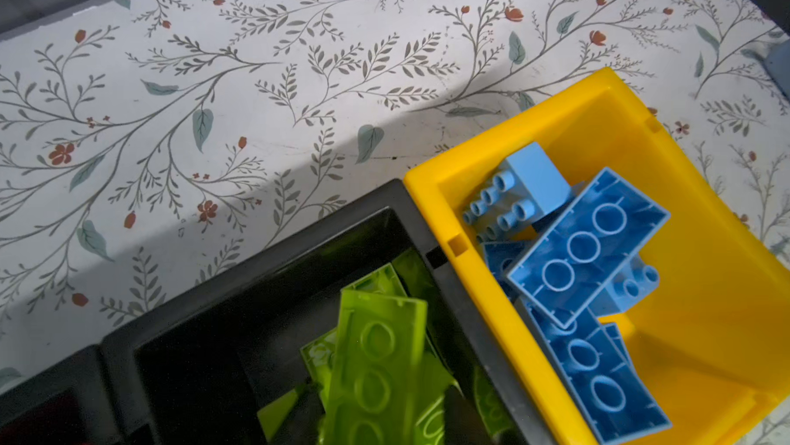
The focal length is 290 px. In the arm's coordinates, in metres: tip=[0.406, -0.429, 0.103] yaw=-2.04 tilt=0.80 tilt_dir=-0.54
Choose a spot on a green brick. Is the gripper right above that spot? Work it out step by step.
Green brick: pixel (376, 391)
Spot straight below the gripper: (377, 401)
Gap right in the picture ~ -0.001 m
Gap up in the picture ~ 0.004 m
Picture right, in the arm's axes = (cos(yaw), sin(yaw)) = (cos(-2.04), sin(-2.04)) = (-0.452, -0.892)
Picture up, in the arm's axes = (-sin(yaw), cos(yaw)) = (0.892, -0.452)
Move = gap right * picture right + gap up * picture up = -0.001 * (-0.452, -0.892) + 0.004 * (0.892, -0.452) = (0.004, -0.001) m
Goal = tip + move = (0.406, -0.429) + (0.004, -0.001) = (0.410, -0.430) m
Distance to move = sqrt(0.004**2 + (-0.001)**2) = 0.004 m
Lined up (within 0.02 m)? 0.004 < 0.02, so yes
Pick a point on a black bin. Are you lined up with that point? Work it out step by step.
Black bin: pixel (254, 286)
Spot straight below the gripper: (377, 401)
Gap right in the picture ~ -0.045 m
Gap up in the picture ~ 0.036 m
Picture right, in the arm's axes = (cos(yaw), sin(yaw)) = (cos(-2.04), sin(-2.04)) = (-0.452, -0.892)
Picture up, in the arm's axes = (-sin(yaw), cos(yaw)) = (0.892, -0.452)
Move = gap right * picture right + gap up * picture up = -0.045 * (-0.452, -0.892) + 0.036 * (0.892, -0.452) = (0.052, 0.024) m
Goal = tip + move = (0.406, -0.429) + (0.052, 0.024) = (0.458, -0.405) m
Distance to move = sqrt(0.052**2 + 0.024**2) = 0.057 m
Lined up (within 0.02 m)? 0.057 >= 0.02, so no
